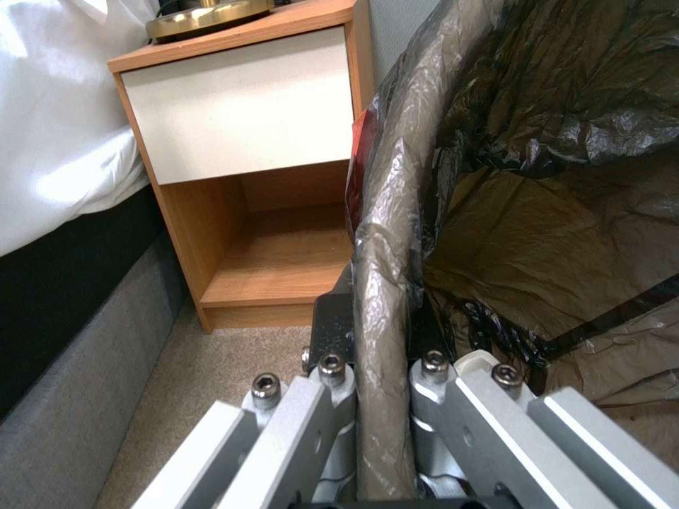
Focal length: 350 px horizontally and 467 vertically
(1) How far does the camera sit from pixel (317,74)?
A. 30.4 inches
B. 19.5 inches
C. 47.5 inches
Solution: B.
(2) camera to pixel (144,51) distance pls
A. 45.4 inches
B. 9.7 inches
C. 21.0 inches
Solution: C.
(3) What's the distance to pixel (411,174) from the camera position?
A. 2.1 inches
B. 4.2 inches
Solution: B.
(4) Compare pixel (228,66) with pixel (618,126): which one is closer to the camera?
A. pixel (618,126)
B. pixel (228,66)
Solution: A.
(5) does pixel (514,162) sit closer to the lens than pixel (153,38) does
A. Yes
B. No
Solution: A.
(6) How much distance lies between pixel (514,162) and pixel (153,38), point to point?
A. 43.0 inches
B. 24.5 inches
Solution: B.
